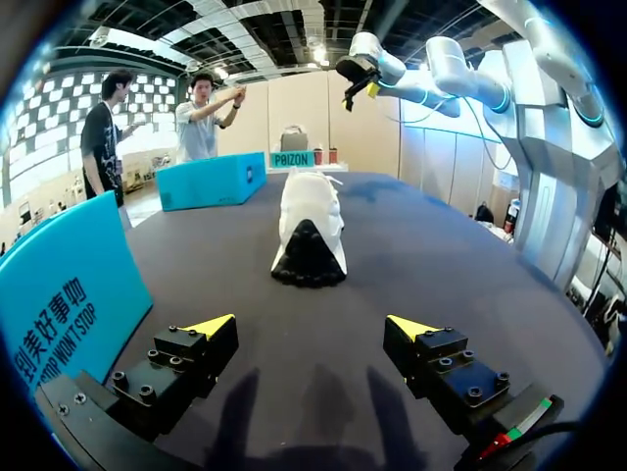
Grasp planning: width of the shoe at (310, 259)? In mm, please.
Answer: 67mm
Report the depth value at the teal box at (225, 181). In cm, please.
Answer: 52.8cm
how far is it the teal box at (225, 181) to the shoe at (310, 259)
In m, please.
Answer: 0.432m
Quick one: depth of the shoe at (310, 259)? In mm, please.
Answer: 219mm
